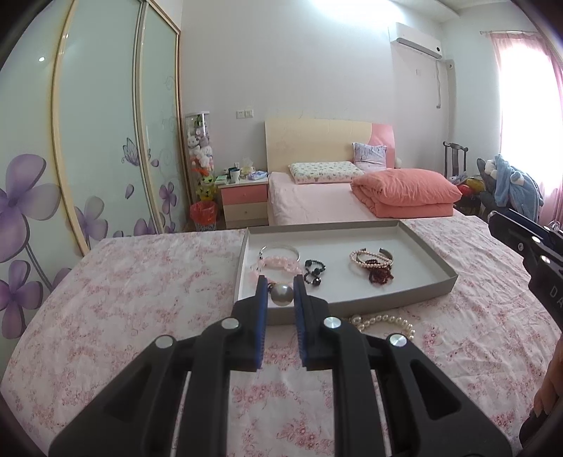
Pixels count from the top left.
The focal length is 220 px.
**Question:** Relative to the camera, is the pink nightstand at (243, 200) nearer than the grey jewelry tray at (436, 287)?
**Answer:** No.

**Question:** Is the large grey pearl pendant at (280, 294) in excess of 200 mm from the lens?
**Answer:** No.

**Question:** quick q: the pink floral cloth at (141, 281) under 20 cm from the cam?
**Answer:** No.

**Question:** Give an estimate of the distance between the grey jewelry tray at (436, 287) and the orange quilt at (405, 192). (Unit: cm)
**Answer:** About 106.9 cm.

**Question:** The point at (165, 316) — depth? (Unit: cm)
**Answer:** About 25.0 cm.

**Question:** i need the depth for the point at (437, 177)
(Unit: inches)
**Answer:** About 46.6 in.

